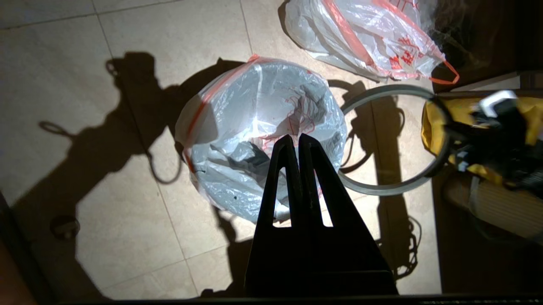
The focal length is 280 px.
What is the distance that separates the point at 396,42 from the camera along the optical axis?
1.932ft

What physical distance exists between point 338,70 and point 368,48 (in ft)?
0.46

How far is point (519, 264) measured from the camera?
1041 millimetres

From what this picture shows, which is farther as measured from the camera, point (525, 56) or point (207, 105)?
point (525, 56)

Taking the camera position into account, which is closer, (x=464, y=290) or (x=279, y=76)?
(x=279, y=76)

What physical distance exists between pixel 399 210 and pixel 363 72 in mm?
462

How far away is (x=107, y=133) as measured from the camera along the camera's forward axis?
0.62m

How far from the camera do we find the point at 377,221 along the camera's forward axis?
859 millimetres

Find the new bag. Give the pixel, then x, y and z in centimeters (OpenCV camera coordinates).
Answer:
(254, 114), at (-2.8, -7.8, 52.5)

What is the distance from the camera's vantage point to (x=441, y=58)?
0.57 meters

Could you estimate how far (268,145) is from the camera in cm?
55.7

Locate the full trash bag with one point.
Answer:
[365, 38]

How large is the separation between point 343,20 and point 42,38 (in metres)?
0.62

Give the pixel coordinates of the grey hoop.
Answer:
(382, 191)

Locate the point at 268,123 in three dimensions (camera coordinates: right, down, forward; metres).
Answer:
(-0.003, -0.062, 0.540)

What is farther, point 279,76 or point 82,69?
point 82,69

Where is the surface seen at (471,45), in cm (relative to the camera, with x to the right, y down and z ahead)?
(50.3, -27.2, 67.3)

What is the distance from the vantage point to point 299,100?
46.9 cm

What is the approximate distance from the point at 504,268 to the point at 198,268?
1.13m

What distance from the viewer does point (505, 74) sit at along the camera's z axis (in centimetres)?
76.2
